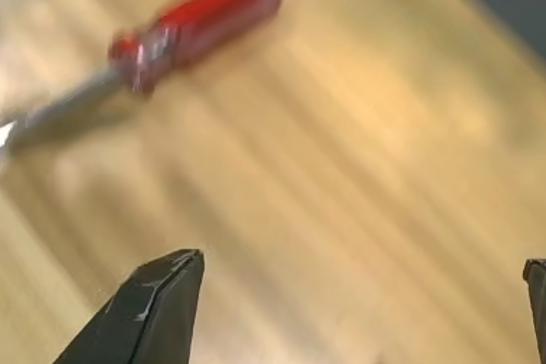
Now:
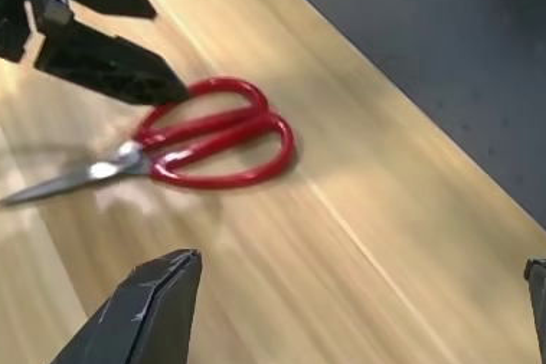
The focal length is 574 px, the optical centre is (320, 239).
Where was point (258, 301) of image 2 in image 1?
[162, 101]
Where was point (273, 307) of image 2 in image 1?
[180, 106]
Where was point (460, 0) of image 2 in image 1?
out of view
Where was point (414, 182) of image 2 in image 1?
out of view
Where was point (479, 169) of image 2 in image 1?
out of view
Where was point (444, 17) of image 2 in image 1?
out of view
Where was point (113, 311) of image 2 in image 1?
on the gripper
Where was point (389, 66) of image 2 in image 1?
out of view
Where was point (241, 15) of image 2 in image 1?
out of view
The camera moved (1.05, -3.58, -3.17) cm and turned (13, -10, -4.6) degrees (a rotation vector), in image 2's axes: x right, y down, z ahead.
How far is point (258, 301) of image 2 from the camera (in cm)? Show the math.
In image 1: (162, 101)
Lens distortion: small
Corrected for the turn = (162, 101) rotated by (-13, 10, 4.6) degrees = (275, 229)
Shift in y = 229 - 301 = -72 px
Pixels from centre = 229 - 239 = -10 px
Depth = (focal length × move down - pixels from centre × move ahead) / shift = (574 × (-3.58) - (-10) × (-3.17)) / (-72) = (-2054.92 - 31.7) / (-72) = -2086.62 / (-72) = 29.0 cm
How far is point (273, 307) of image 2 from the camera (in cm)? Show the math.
In image 1: (180, 106)
Lens distortion: small
Corrected for the turn = (180, 106) rotated by (-13, 10, 4.6) degrees = (291, 234)
Shift in y = 234 - 307 = -73 px
Pixels from centre = 234 - 239 = -5 px
Depth = (focal length × move down - pixels from centre × move ahead) / shift = (574 × (-3.58) - (-5) × (-3.17)) / (-73) = (-2054.92 - 15.85) / (-73) = -2070.77 / (-73) = 28.4 cm
